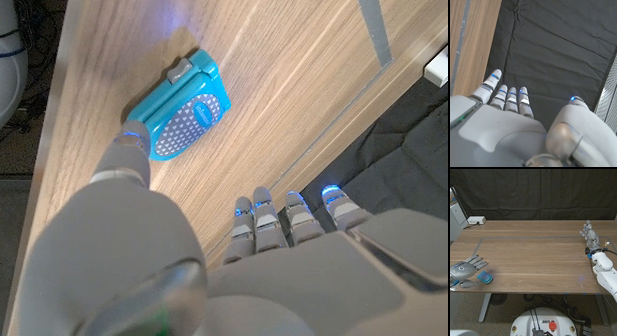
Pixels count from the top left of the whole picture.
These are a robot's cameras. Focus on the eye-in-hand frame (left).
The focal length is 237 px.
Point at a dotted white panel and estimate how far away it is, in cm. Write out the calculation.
Position in the image: (180, 131)
Endpoints: (156, 152), (216, 98)
Size in pixels = √((216 - 156)² + (152 - 98)²) = 81 px
Actual size ≈ 6.0 cm
Depth = focal length × actual size / size in pixels = 237 × 6.0 / 81 = 17.6 cm
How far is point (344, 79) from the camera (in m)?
0.354
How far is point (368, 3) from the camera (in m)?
0.250
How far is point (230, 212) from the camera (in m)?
0.519
